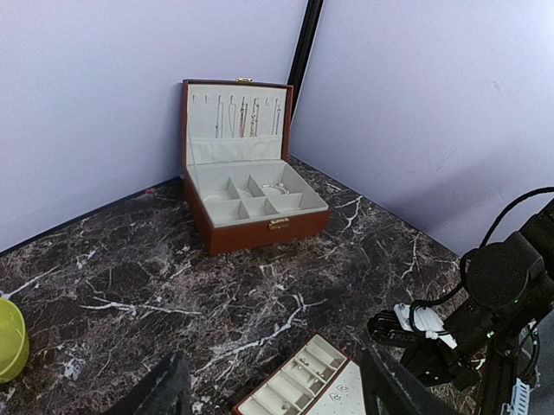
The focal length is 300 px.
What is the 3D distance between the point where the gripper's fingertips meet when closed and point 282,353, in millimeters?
298

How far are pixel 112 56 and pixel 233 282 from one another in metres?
0.41

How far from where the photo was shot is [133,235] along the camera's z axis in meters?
0.47

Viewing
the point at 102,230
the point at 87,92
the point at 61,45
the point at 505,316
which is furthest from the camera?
the point at 102,230

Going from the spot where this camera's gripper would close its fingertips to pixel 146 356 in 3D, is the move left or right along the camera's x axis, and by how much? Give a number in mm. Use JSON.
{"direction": "left", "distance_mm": 153}

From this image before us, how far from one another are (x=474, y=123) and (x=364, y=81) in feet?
0.97

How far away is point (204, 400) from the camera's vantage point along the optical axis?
28.5cm

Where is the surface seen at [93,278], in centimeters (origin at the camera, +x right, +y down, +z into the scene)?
(-26.0, 10.3, 37.5)

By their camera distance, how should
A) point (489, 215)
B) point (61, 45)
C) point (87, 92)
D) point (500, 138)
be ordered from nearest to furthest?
point (61, 45)
point (87, 92)
point (500, 138)
point (489, 215)

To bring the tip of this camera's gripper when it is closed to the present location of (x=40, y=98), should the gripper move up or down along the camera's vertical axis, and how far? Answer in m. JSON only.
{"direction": "up", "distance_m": 0.214}

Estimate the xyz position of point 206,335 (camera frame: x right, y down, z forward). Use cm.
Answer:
(-8.2, 16.4, 35.6)

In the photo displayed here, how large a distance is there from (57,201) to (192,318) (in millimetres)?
318

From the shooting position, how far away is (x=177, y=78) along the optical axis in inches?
19.97

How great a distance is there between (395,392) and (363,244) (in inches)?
21.14

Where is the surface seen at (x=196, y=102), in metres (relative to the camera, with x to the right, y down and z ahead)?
(-0.137, -0.199, 0.521)

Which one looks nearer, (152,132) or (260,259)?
(260,259)

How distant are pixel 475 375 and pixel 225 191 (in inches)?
21.00

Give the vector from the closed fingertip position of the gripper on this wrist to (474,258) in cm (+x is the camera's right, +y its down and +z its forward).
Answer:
(18.0, -1.0, 12.7)

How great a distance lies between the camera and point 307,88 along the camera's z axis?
80.6cm

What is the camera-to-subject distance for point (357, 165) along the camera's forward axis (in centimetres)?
79.4

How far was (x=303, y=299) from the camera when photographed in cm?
43.8

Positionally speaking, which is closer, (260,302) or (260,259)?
(260,302)

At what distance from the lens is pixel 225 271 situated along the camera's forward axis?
17.71 inches

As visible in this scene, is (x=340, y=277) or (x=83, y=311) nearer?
(x=83, y=311)

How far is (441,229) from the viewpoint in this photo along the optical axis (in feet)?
2.27

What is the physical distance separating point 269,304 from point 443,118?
1.869 ft

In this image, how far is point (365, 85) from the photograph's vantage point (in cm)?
69.4
